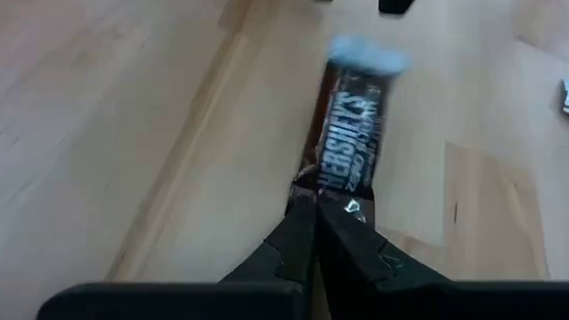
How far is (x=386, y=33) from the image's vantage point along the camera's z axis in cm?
16.5

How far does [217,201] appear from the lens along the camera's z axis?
10.8 cm

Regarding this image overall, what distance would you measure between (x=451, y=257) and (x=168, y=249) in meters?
0.10

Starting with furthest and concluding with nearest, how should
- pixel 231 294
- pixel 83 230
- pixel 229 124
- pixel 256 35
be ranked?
pixel 256 35, pixel 229 124, pixel 83 230, pixel 231 294

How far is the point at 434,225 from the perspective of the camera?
12.1 centimetres

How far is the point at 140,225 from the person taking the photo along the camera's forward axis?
99mm

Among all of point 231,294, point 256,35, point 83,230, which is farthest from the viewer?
point 256,35

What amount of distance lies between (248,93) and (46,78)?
7.0 centimetres

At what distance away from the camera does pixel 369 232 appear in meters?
0.08

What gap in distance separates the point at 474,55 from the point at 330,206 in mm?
132

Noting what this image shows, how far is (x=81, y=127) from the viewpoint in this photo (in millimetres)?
109

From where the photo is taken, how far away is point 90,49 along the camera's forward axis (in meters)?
0.12

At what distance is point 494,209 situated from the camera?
130 millimetres

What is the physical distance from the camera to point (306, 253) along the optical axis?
0.07 m

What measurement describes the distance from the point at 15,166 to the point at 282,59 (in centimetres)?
10.1

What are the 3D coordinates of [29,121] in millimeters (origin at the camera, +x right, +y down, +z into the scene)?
(-82, -13, 106)

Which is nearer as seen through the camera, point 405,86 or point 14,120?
point 14,120

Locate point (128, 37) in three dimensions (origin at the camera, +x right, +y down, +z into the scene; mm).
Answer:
(-62, -48, 129)

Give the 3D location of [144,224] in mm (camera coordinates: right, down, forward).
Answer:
(-42, 19, 100)

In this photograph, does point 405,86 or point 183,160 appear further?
point 405,86

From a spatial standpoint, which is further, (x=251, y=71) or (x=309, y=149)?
(x=251, y=71)

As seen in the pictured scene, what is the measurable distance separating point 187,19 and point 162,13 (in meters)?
0.01

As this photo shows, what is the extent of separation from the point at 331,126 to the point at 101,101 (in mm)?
80
